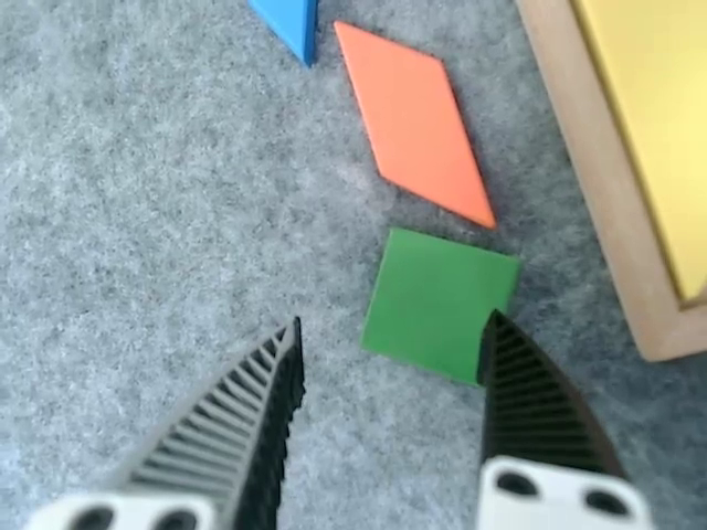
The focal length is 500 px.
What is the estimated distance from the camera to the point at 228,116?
163 millimetres

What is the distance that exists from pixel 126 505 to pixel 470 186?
0.10 m

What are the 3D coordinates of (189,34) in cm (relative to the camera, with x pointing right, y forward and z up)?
(-5.4, 16.8, 7.8)

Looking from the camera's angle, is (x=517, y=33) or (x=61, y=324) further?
(x=61, y=324)

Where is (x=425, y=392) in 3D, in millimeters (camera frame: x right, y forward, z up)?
(21, 144, -36)

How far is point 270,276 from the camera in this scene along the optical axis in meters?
0.16

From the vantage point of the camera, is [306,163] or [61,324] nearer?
[306,163]

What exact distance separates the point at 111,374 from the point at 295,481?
0.246 ft

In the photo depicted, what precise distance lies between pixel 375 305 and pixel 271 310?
38 millimetres

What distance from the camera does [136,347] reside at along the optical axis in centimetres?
17.2

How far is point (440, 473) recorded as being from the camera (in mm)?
143

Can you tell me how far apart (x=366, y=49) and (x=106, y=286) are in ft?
0.39

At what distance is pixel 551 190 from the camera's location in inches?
5.35

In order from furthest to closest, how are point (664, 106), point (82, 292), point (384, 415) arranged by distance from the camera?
point (82, 292) → point (384, 415) → point (664, 106)

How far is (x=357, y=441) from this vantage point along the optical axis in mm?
149

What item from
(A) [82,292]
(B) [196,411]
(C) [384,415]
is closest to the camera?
(B) [196,411]

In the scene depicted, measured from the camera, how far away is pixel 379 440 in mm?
148

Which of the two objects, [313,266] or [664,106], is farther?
[313,266]

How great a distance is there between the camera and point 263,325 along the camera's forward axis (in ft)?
0.52

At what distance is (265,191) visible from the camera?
15.9 cm

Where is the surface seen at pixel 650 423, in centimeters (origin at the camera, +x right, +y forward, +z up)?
(7.7, 12.8, -4.0)

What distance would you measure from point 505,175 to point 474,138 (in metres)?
0.01

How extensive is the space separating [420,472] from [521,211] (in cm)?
8.0
